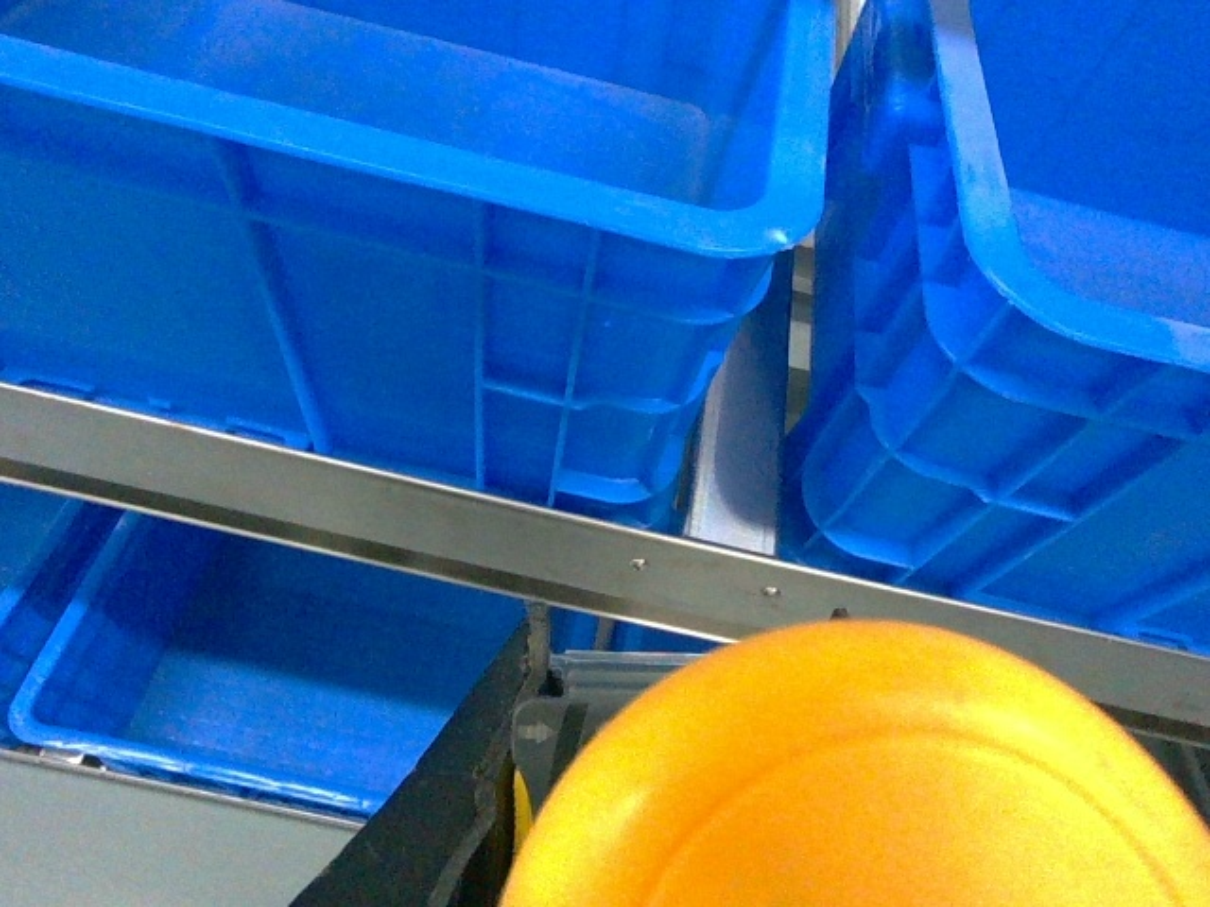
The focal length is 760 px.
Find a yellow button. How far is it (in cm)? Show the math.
Position in the image: (853, 775)
Edge pixels: (571, 763), (1156, 763)
Apparent size = 1156 - 571 = 585 px
True size ≈ 4.8 cm
Distance from the camera = focal length × true size / apparent size = 760 × 4.8 / 585 = 6.2 cm
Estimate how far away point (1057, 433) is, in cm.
21.5
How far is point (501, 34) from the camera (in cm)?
45.8
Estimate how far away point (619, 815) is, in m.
0.06
